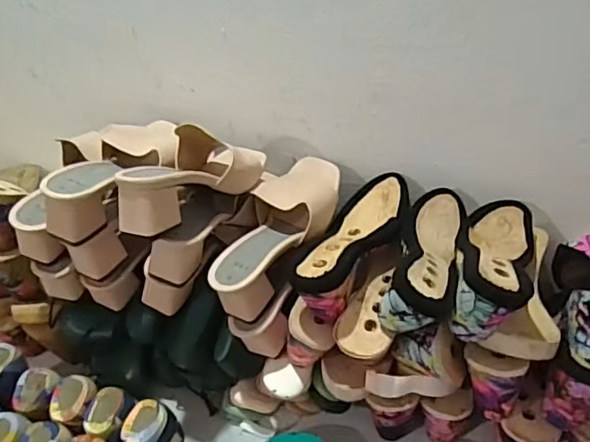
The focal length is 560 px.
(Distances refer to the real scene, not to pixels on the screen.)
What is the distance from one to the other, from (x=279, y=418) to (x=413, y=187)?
0.337 meters

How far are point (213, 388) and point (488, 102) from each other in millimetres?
480

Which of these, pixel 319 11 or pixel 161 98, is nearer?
pixel 319 11

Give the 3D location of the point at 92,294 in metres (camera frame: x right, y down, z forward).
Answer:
(-0.247, 0.089, 0.693)

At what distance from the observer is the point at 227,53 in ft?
2.255

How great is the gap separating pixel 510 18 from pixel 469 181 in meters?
0.195

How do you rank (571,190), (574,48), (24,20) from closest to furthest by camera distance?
1. (574,48)
2. (571,190)
3. (24,20)

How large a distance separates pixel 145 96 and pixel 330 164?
0.273 meters

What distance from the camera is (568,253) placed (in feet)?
2.261

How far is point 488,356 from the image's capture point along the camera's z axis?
556 mm

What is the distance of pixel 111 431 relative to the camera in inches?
25.81

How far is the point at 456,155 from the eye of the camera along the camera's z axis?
0.692 metres

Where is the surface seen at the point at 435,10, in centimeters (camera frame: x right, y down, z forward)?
(15.4, -23.1, 61.6)

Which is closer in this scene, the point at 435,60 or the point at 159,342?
the point at 435,60

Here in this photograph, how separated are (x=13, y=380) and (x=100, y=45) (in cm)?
43.9

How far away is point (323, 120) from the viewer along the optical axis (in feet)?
2.321

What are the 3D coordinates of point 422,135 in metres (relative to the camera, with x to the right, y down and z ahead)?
(0.158, -0.105, 0.690)

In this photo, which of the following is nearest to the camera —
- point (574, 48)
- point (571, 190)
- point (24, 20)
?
point (574, 48)

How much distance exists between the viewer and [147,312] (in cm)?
67.6

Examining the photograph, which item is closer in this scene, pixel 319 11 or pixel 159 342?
pixel 319 11

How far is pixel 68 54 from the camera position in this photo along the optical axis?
0.758m

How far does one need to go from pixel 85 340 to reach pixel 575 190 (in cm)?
64.0

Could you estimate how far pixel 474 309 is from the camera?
505 mm
